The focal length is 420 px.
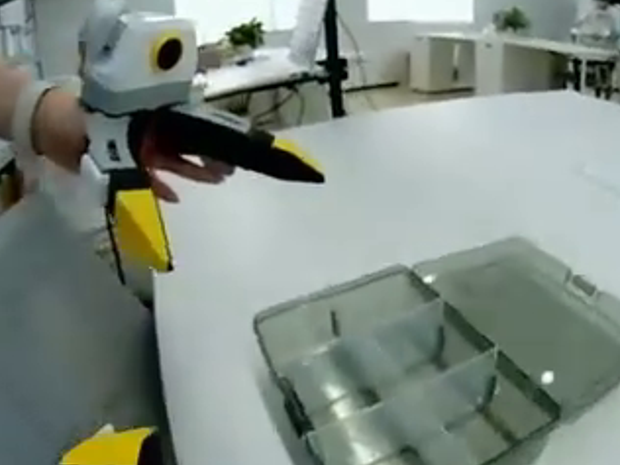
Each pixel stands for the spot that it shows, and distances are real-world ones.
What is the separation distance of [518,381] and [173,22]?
0.28 metres

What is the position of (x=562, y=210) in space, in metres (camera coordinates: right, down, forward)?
(0.287, -0.028, 0.415)

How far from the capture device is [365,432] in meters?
0.20

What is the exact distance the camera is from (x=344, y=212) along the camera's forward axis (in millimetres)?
480

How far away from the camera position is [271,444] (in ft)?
0.75

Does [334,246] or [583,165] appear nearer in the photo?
[334,246]

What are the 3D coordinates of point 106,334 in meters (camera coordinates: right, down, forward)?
(-0.166, 0.077, 0.299)

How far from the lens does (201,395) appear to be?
0.27 m

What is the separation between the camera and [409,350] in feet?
0.84

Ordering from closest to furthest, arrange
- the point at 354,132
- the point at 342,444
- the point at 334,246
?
the point at 342,444, the point at 334,246, the point at 354,132

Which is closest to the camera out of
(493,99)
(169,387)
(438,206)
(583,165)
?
(169,387)

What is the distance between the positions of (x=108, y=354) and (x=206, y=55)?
325.0cm

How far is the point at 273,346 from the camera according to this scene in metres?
0.27

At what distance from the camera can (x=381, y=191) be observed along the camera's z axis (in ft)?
1.70

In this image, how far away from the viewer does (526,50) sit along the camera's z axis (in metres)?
3.23

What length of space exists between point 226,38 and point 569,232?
3.42 meters

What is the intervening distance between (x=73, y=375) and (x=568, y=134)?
0.83 m

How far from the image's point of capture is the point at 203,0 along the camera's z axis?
161.94 inches

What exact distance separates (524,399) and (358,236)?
0.26 metres

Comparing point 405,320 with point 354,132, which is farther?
point 354,132

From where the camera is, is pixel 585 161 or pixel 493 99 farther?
pixel 493 99

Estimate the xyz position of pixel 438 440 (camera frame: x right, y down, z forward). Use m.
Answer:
(0.069, 0.119, 0.208)

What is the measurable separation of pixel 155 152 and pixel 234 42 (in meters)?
3.29
